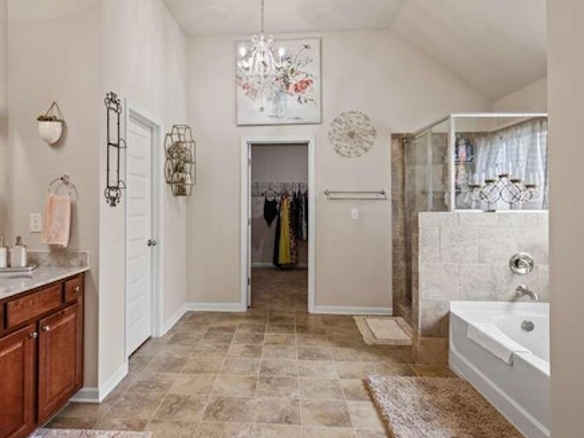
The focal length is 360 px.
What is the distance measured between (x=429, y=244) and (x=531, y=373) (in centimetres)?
118

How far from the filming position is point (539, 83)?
3.65 meters

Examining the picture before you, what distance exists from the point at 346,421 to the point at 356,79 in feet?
11.8

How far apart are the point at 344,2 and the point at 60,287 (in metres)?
3.61

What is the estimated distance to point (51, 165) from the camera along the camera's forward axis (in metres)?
2.27

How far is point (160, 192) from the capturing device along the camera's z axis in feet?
11.5

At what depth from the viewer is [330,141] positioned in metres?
4.40

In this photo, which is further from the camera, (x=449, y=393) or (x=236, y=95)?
(x=236, y=95)

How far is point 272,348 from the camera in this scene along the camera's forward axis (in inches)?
131

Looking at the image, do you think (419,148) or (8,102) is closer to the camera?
(8,102)

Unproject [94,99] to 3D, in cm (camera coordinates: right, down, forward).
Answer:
(-130, -78, 226)

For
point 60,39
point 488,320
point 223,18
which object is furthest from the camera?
point 223,18

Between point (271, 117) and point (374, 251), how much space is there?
6.67 ft

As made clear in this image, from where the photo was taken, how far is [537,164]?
3.31 metres

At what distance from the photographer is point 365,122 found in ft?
14.4

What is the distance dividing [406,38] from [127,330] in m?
4.28

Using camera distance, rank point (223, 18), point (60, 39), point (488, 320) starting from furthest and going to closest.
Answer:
point (223, 18)
point (488, 320)
point (60, 39)

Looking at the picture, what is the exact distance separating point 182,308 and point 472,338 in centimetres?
302

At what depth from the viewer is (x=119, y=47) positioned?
2.55 m

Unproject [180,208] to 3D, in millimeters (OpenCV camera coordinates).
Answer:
(-1330, -130, 4185)

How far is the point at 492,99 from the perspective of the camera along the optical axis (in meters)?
4.40

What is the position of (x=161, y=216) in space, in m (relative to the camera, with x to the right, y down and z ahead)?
(-1.31, -0.03, 3.52)

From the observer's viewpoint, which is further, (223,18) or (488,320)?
(223,18)
